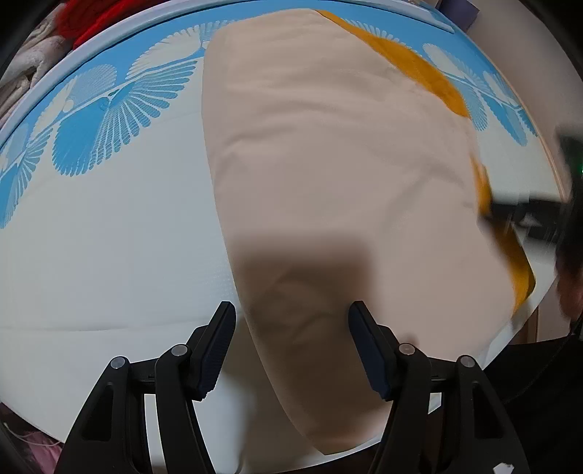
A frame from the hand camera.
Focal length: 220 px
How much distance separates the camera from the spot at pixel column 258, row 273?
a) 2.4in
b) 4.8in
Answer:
b) 4.8in
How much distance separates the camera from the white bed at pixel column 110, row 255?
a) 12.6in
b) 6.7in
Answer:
b) 6.7in
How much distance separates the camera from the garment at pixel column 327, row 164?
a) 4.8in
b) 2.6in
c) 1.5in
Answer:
a) 4.8in
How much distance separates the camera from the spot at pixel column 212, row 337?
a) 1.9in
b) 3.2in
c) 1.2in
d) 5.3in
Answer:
b) 3.2in
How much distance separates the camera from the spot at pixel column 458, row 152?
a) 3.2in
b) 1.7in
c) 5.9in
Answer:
c) 5.9in
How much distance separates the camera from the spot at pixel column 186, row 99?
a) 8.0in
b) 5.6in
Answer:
a) 8.0in
